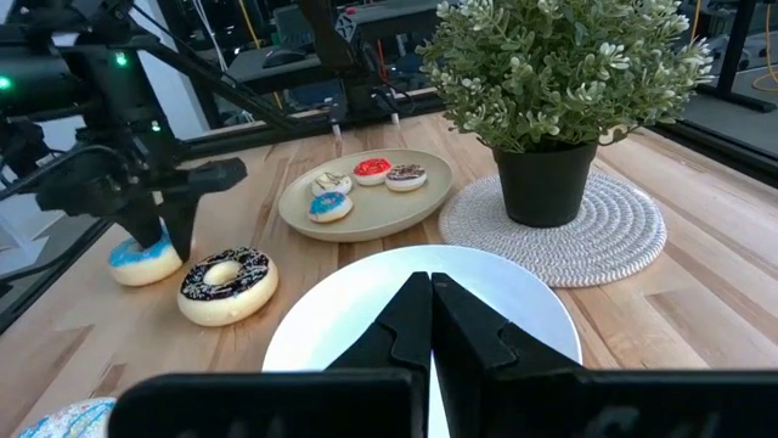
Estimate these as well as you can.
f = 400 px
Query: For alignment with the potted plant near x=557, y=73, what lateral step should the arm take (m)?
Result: For the potted plant near x=557, y=73: 0.095 metres to the right.
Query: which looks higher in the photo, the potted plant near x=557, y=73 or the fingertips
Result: In the photo, the potted plant near x=557, y=73 appears higher than the fingertips.
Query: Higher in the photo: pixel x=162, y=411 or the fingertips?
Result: In the photo, the fingertips appear higher than pixel x=162, y=411.
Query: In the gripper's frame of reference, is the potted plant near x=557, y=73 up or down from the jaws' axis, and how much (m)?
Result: The up/down offset of the potted plant near x=557, y=73 from the tool axis, in the tool frame, is 0.055 metres up.
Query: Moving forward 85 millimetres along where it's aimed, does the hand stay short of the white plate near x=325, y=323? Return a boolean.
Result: true
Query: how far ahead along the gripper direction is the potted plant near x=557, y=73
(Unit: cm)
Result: About 17.9 centimetres.
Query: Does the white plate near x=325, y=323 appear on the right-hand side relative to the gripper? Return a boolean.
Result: false
